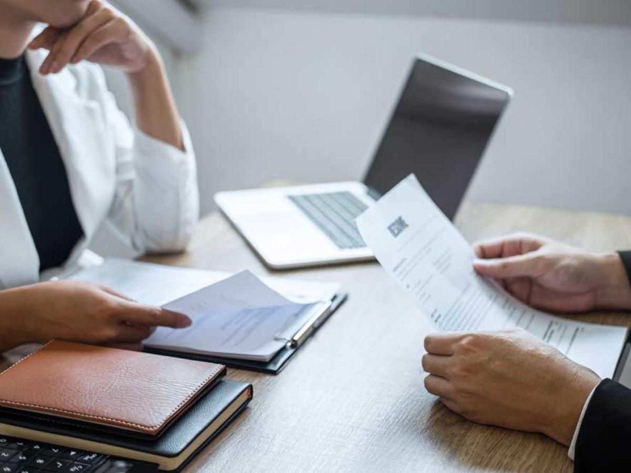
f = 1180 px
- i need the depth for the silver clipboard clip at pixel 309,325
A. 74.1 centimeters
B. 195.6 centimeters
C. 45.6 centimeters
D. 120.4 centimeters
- D.
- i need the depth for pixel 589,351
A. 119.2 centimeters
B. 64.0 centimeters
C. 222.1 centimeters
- A.
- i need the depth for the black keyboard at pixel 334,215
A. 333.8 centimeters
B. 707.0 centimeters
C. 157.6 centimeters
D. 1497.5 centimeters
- C.
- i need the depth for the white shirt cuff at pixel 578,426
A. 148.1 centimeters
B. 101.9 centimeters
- B.
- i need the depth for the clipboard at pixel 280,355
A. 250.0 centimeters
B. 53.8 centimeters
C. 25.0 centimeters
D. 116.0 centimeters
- D.
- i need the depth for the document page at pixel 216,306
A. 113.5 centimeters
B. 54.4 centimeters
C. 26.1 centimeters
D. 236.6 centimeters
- A.
